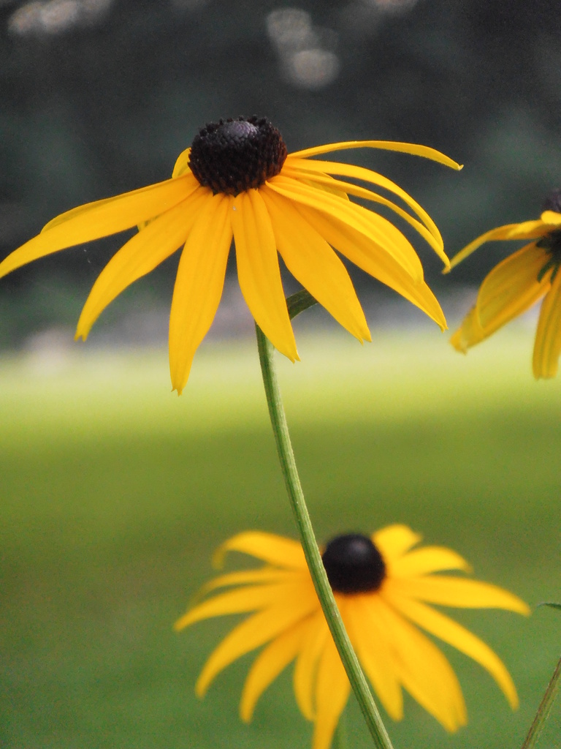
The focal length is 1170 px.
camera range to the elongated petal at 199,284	7.1 inches
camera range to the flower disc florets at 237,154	7.8 inches
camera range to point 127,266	7.2 inches
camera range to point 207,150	7.9 inches
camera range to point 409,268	7.0 inches
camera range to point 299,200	7.3 inches
